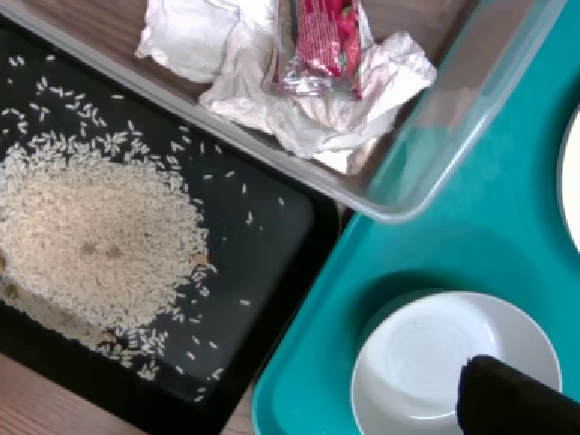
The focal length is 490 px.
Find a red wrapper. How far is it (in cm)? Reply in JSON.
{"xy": [314, 63], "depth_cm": 25.8}
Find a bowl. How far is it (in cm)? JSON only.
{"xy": [456, 326], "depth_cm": 32.2}
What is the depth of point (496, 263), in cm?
32.0
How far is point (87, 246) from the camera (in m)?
0.330
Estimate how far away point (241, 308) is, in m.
0.333
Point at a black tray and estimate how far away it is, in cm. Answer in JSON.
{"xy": [185, 420], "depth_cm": 32.9}
